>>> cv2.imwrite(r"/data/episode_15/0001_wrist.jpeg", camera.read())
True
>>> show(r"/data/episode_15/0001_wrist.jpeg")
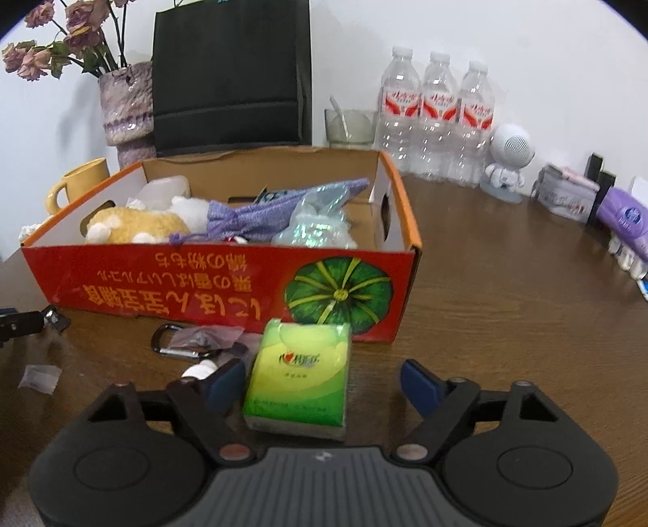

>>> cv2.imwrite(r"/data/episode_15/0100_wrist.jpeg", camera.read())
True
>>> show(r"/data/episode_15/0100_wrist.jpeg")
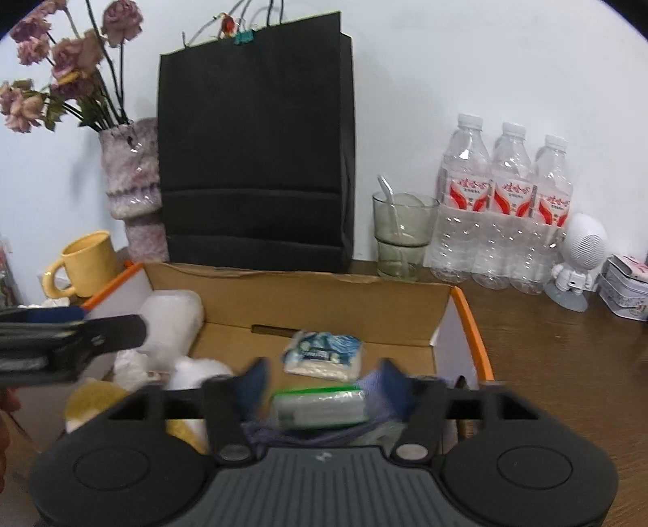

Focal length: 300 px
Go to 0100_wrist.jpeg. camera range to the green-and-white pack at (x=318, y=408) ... 14.4 cm
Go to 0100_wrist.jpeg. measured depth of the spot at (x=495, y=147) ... 32.1 cm
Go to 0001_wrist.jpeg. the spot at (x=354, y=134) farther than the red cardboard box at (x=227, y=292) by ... 26.0 cm
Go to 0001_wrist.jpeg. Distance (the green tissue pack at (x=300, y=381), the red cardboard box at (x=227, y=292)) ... 6.9 cm
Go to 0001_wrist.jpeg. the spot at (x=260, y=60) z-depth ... 32.1 cm
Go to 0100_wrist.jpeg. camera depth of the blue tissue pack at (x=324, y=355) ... 25.0 cm
